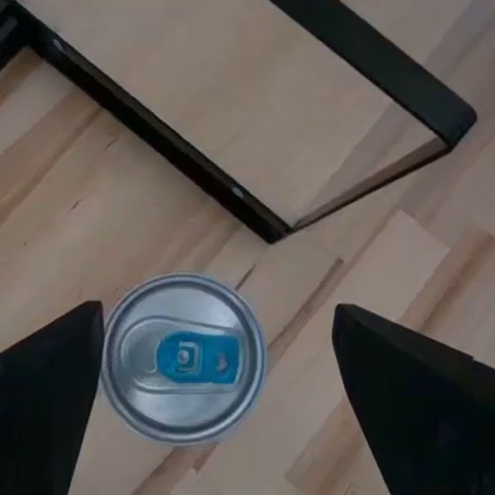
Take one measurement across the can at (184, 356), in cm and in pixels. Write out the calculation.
Real size ≈ 5.0 cm
Endpoints: (175, 444), (193, 274)
Apparent size = sqrt((193 - 175)^2 + (444 - 274)^2) = 171 px
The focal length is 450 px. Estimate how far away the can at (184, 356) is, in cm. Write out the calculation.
Depth = focal length * real size / apparent size = 450 * 5.0 / 171 = 13.2 cm
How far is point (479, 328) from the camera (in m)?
0.280
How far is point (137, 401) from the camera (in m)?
0.130
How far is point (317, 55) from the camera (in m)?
0.247
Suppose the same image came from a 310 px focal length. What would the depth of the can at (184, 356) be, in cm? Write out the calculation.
Depth = focal length * real size / apparent size = 310 * 5.0 / 171 = 9.1 cm
